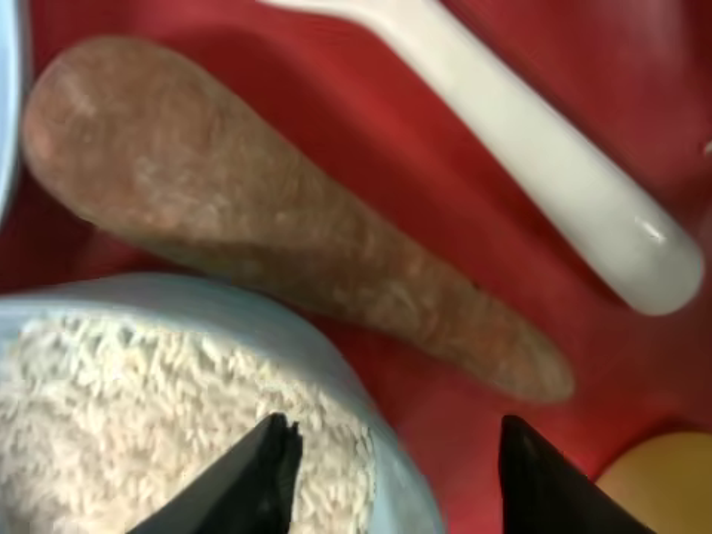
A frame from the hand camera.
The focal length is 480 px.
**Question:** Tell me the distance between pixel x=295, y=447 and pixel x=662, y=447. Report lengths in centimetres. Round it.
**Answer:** Around 11 cm

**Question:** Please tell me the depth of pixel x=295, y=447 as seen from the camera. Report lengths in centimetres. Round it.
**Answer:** Around 10 cm

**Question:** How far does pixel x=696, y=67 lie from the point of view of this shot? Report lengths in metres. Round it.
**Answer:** Around 0.10 m

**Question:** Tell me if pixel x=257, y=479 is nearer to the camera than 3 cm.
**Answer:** No

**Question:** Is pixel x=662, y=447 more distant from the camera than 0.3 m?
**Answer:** No

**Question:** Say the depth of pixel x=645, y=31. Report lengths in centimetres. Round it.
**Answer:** Around 10 cm

